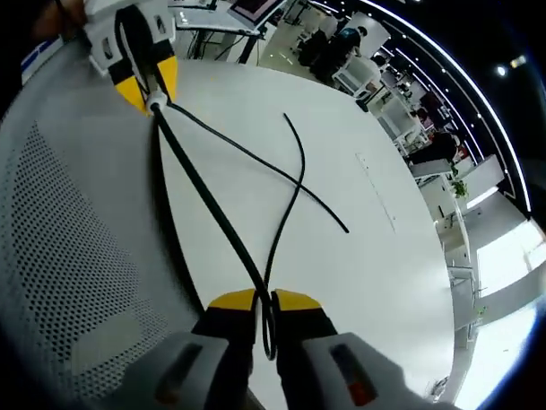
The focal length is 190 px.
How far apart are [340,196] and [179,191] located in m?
0.353

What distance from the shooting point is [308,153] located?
45.5 centimetres

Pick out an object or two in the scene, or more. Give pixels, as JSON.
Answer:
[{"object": "cable", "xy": [205, 201]}]

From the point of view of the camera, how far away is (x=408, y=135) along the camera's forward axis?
6.050ft

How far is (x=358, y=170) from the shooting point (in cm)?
54.5

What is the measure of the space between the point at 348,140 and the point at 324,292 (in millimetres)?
519

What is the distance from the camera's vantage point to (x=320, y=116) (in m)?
0.591

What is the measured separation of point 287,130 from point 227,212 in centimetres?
28.3

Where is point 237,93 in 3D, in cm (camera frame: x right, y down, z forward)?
(-9.5, -30.0, 44.1)

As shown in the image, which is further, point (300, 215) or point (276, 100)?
point (276, 100)

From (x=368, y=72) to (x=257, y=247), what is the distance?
273.7 cm

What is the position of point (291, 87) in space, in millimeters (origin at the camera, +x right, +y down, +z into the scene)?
(72, -437, 606)

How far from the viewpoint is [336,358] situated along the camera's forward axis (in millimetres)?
44

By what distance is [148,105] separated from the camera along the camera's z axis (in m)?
0.124

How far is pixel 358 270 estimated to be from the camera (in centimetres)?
36.7

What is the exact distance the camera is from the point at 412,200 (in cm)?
72.6

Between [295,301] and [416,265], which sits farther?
[416,265]

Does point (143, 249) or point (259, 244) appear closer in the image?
point (143, 249)
